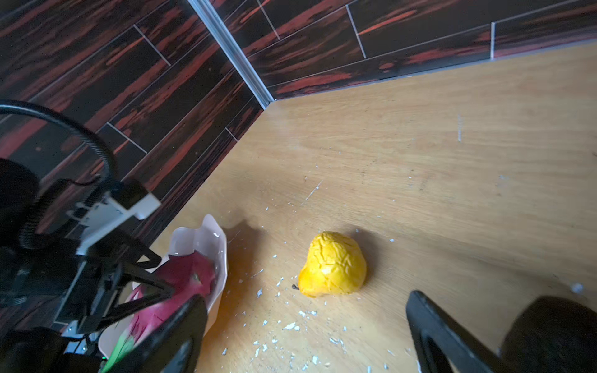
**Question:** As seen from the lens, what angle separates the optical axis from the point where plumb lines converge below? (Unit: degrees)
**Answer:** About 52 deg.

